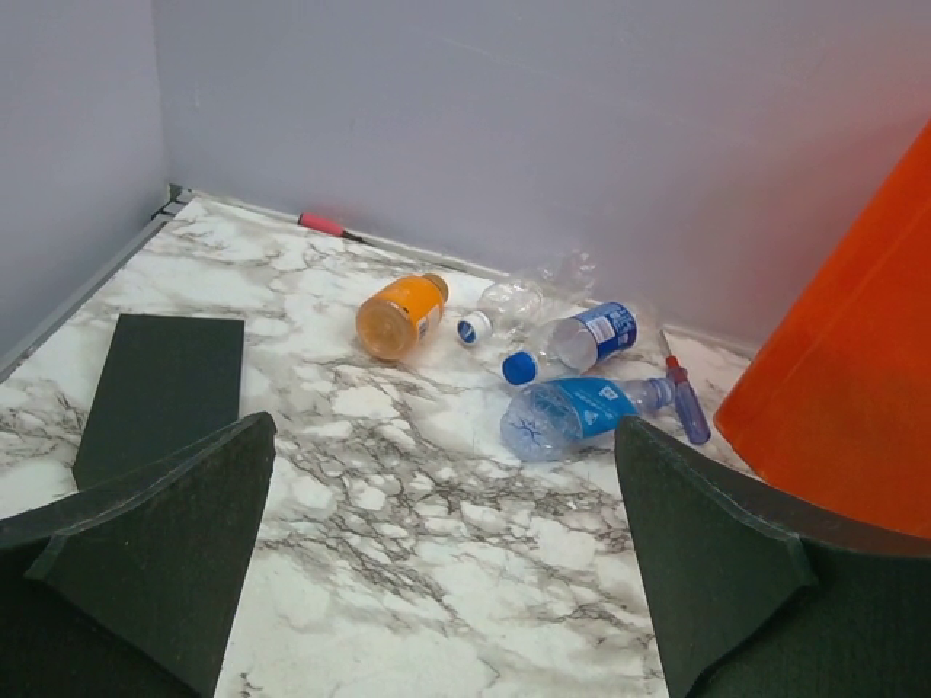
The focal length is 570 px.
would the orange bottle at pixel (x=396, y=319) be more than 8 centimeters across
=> No
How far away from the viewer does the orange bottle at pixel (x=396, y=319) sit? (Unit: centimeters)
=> It's roughly 52 centimeters from the lens.
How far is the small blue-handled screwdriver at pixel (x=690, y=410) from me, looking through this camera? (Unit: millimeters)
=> Maybe 605 millimeters.
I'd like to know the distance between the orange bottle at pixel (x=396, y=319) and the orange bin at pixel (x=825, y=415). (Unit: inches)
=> About 16 inches, straight-line.
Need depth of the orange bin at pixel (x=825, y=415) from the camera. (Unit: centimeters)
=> 51 centimeters from the camera.
